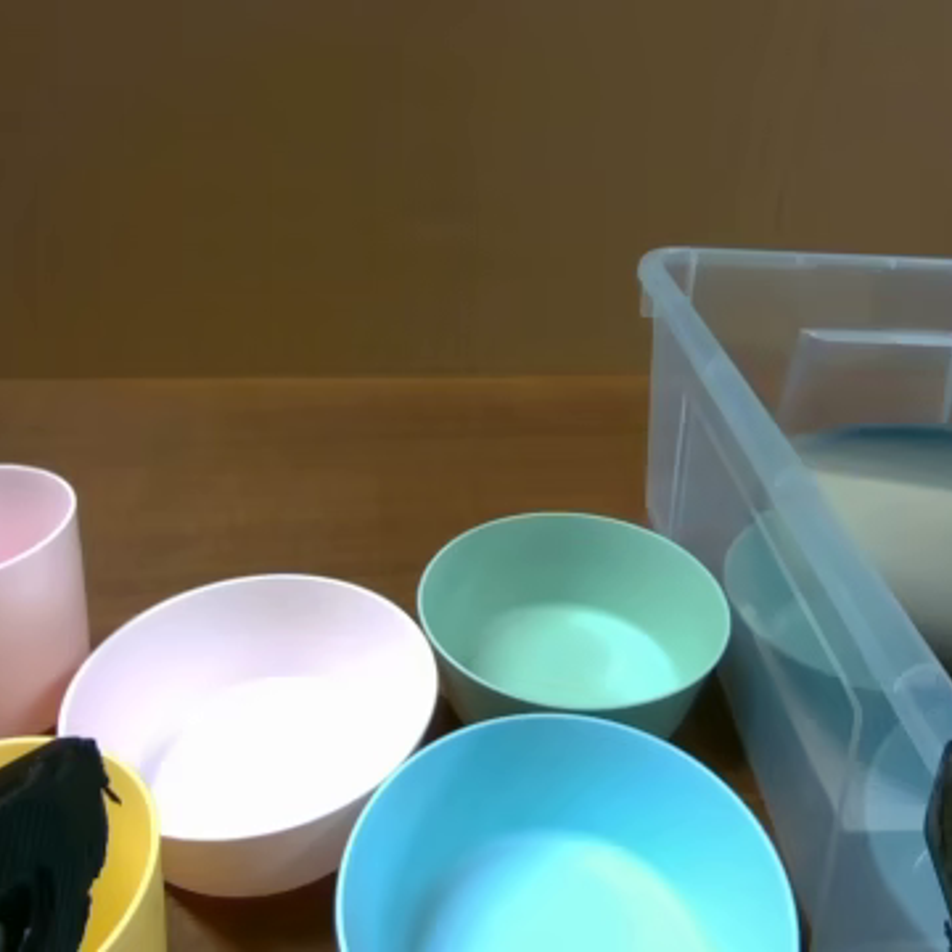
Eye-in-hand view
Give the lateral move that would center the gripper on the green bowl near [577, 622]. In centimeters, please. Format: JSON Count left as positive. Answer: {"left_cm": -2.4}
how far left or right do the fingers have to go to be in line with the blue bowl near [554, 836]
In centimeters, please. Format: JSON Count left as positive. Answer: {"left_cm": -1.0}
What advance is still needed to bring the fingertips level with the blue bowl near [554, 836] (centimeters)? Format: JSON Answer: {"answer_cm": 12.8}
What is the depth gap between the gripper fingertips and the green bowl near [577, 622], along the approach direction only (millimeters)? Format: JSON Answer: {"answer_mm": 244}
